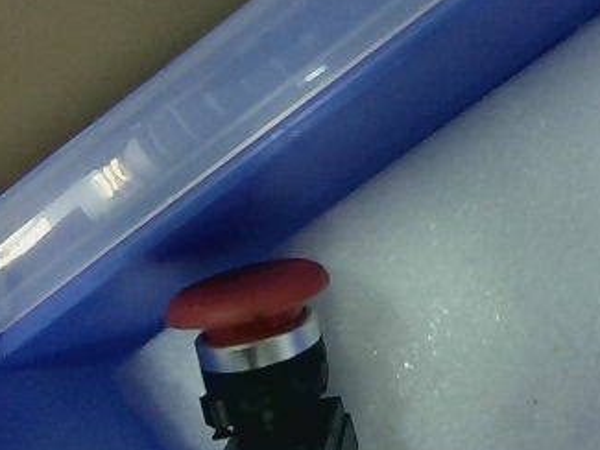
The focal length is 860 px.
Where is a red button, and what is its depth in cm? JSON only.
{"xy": [252, 303], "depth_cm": 18.5}
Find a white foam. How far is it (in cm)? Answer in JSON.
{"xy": [588, 310], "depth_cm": 21.5}
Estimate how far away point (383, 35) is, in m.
0.169
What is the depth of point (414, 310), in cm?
22.0
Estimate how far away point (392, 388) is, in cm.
22.4
